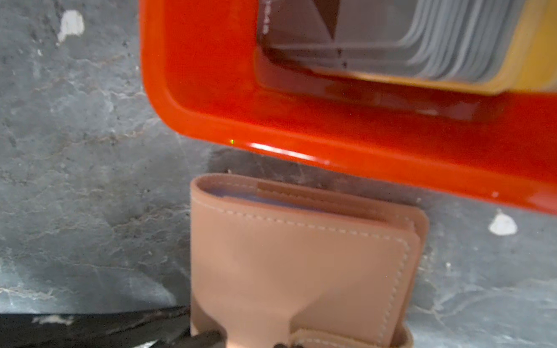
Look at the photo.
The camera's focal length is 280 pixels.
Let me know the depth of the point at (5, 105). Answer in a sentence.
The z-distance from the camera to the point at (5, 105) is 12.4 cm.
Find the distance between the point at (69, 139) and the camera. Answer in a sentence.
Along the camera's viewing axis, the point at (69, 139) is 11.9 cm out.
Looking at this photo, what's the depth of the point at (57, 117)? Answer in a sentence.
The camera is separated from the point at (57, 117) by 11.8 cm.
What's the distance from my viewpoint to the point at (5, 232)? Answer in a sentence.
From where the picture was taken, the point at (5, 232) is about 14.1 cm away.
